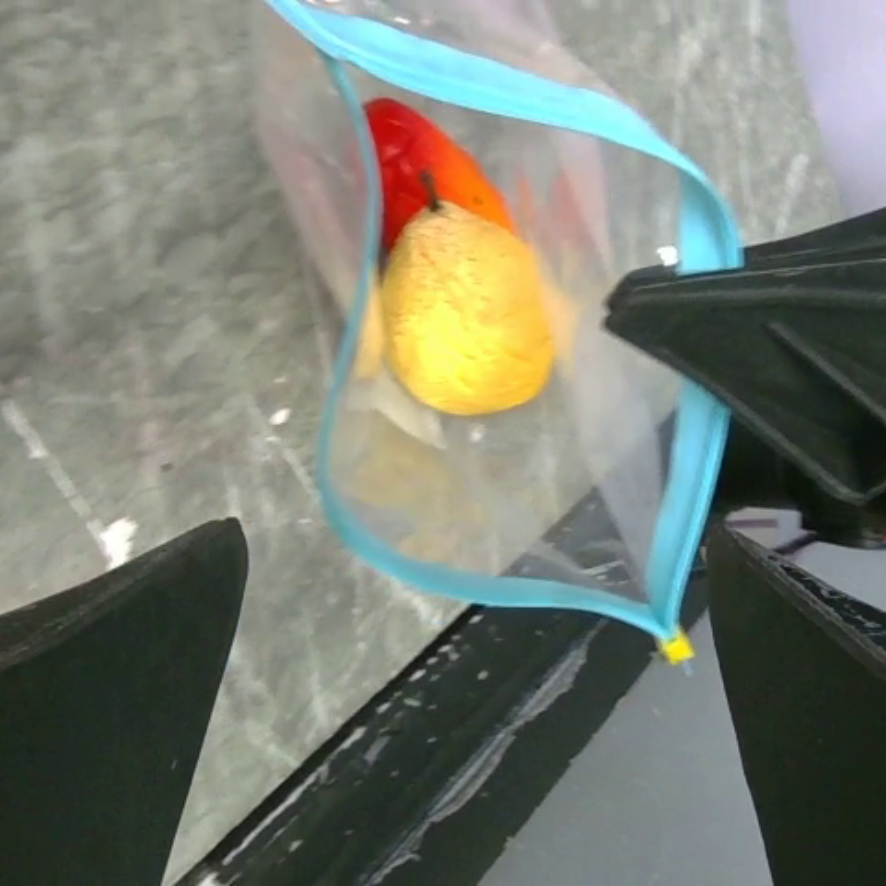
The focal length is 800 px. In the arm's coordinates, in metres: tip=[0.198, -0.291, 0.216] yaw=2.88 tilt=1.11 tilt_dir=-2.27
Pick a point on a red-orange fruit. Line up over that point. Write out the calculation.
Red-orange fruit: at (418, 157)
Going straight down, the gripper lands at: (145, 515)
Gap right in the image ≈ 0.075 m
Gap up in the image ≈ 0.139 m
Image right, in the arm's axes = (cos(yaw), sin(yaw)) = (cos(2.88), sin(2.88)) = (-0.966, 0.259)
Image up, in the arm's axes = (-sin(yaw), cos(yaw)) = (-0.259, -0.966)
Move = gap right × image right + gap up × image up = 0.075 × (-0.966, 0.259) + 0.139 × (-0.259, -0.966) = (-0.108, -0.115) m
New position = tip + move = (0.198, -0.291) + (-0.108, -0.115) = (0.090, -0.406) m
Length of the move = √((-0.108)² + (-0.115)²) = 0.158 m
Lined up before the move (within 0.02 m)? 0.158 ≥ 0.02, so no
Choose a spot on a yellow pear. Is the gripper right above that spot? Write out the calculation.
Yellow pear: at (464, 314)
Going straight down, the gripper lands at: (145, 515)
Gap right in the image ≈ 0.076 m
Gap up in the image ≈ 0.072 m
Image right, in the arm's axes = (cos(yaw), sin(yaw)) = (cos(2.88), sin(2.88)) = (-0.966, 0.259)
Image up, in the arm's axes = (-sin(yaw), cos(yaw)) = (-0.259, -0.966)
Move = gap right × image right + gap up × image up = 0.076 × (-0.966, 0.259) + 0.072 × (-0.259, -0.966) = (-0.092, -0.050) m
New position = tip + move = (0.198, -0.291) + (-0.092, -0.050) = (0.106, -0.341) m
Length of the move = √((-0.092)² + (-0.050)²) = 0.105 m
Lined up (within 0.02 m)? 0.105 ≥ 0.02, so no
